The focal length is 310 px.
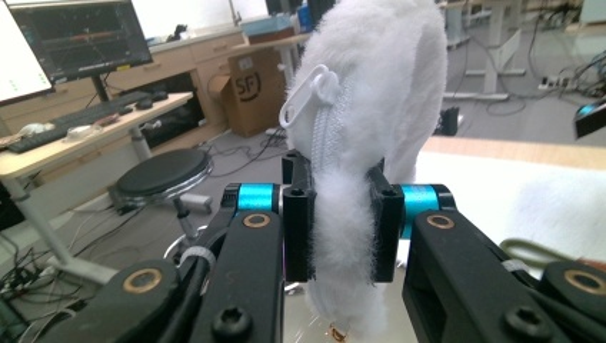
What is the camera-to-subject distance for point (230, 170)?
2.146m

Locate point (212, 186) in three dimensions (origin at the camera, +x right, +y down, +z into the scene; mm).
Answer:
(-585, 96, 1997)

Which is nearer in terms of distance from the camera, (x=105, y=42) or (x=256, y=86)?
(x=105, y=42)

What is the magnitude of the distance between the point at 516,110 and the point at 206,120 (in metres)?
2.409

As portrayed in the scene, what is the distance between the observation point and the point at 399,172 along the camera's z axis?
0.137 m

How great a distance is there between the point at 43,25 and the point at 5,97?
13.89 inches

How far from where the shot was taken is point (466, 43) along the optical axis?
4.099 meters

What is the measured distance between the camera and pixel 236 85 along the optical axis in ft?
7.856

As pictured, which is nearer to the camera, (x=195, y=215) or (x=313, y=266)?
(x=313, y=266)

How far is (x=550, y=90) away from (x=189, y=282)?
123.74 inches

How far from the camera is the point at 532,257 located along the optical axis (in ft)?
1.060

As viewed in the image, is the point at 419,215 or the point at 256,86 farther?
the point at 256,86

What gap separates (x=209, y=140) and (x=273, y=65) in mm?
863

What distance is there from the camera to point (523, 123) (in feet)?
6.659

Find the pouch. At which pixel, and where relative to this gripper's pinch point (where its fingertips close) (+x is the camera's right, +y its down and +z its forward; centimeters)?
[372,86], offset (1.2, -3.4, -1.9)

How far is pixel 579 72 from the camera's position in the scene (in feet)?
8.354

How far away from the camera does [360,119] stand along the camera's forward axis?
0.315 ft

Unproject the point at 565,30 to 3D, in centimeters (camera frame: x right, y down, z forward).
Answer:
(317.3, -170.7, 373.4)
